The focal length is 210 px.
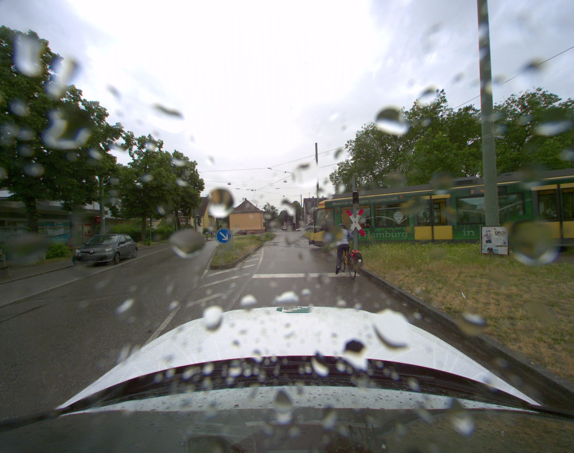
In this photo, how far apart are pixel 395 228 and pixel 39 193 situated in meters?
20.4

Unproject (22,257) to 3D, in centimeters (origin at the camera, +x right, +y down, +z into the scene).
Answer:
(-1532, 180, 1224)

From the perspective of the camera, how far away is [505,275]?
208 inches

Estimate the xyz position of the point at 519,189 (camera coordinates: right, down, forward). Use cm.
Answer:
(954, -149, 896)

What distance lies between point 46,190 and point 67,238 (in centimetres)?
974

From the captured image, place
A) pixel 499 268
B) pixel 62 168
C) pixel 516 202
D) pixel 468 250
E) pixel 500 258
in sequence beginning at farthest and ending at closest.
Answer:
pixel 62 168
pixel 516 202
pixel 468 250
pixel 500 258
pixel 499 268

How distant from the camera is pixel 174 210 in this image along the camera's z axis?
29.6 metres

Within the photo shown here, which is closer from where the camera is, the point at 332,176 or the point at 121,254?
the point at 332,176

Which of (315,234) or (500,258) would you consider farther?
(315,234)

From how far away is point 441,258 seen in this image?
6647 mm

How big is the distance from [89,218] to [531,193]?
33.9 metres

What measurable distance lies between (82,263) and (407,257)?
546 inches

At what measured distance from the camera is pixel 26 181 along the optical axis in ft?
40.5

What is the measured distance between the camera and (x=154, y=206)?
21.7 m

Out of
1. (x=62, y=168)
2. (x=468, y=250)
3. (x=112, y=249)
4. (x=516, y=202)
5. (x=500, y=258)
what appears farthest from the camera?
(x=62, y=168)

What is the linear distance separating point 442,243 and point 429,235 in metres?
1.98

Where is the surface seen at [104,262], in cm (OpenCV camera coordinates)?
(-915, 179, 1055)

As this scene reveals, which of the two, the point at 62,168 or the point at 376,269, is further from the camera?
the point at 62,168

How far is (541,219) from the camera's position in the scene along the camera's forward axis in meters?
10.5

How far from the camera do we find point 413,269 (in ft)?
20.2

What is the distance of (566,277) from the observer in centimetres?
482

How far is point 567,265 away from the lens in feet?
18.2

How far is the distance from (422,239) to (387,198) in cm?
257
